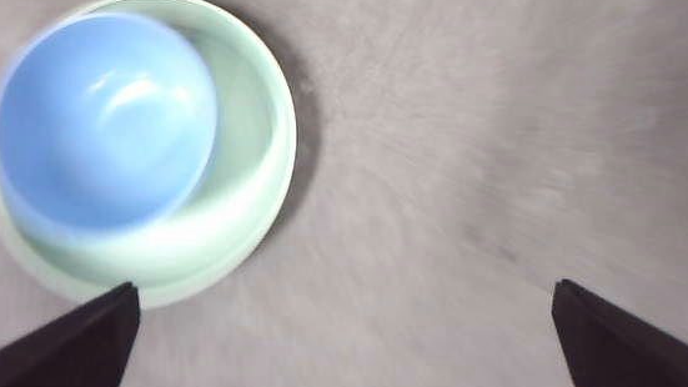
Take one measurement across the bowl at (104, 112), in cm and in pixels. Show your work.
Physical size ≈ 12.6 cm
Edge pixels: (80, 16), (123, 230)
Size in pixels = √((123 − 80)² + (230 − 16)²) = 218 px
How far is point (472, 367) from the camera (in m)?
0.335
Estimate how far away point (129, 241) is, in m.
0.354
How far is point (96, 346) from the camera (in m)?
0.105
